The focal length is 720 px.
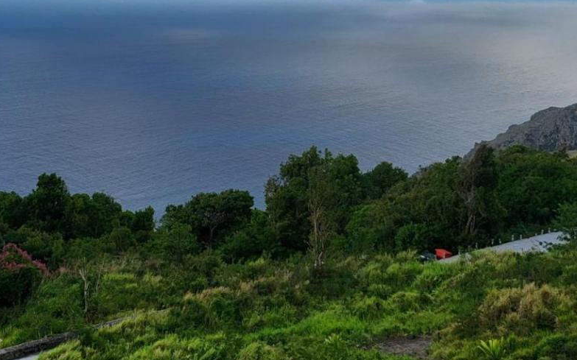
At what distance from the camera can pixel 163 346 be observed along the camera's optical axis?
10.6 m

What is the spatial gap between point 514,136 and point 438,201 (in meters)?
54.1

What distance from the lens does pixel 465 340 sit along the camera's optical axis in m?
10.9

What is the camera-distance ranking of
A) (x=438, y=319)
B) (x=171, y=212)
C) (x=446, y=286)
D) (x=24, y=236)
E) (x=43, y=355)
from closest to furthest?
(x=43, y=355)
(x=438, y=319)
(x=446, y=286)
(x=24, y=236)
(x=171, y=212)

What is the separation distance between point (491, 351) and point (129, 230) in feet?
73.6

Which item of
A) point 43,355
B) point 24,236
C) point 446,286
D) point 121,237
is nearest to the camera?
point 43,355

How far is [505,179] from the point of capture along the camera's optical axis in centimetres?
3423

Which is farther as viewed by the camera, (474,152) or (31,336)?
(474,152)

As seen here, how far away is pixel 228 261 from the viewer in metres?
26.5

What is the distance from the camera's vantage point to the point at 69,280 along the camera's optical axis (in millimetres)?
17107

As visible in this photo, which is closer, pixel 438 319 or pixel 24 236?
pixel 438 319

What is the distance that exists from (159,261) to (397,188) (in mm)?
18391

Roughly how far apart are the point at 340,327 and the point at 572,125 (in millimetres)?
76580

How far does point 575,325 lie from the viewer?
1103 cm

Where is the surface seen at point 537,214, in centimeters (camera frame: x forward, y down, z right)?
(3110, 143, 1044)

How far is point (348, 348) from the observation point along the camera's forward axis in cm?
964

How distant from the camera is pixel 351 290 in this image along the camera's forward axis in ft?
52.2

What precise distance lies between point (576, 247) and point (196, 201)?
20.1 m

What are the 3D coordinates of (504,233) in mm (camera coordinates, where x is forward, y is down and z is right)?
(27741, 1971, 8080)

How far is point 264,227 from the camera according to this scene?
100ft

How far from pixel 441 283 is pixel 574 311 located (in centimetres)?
409

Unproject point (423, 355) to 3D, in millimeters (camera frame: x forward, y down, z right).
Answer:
(10764, 2554, 1949)

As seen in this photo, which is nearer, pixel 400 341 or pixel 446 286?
pixel 400 341
